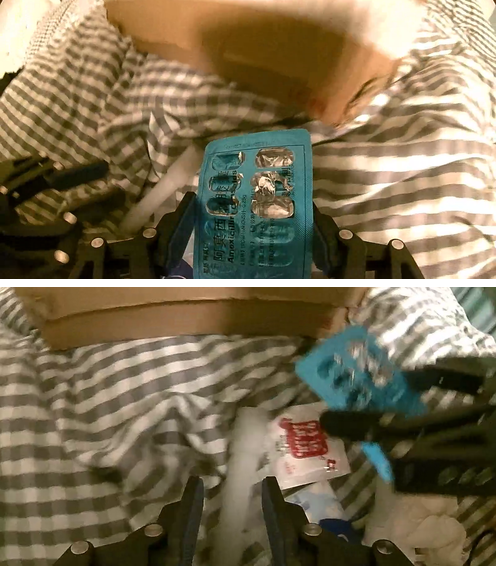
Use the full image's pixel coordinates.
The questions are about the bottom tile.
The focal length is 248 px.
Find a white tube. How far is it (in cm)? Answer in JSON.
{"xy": [239, 478], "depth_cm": 18.5}
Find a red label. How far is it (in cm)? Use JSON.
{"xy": [301, 446], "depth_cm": 20.0}
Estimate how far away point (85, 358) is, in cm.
19.4
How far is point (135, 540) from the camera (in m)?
0.072
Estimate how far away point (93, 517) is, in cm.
14.6
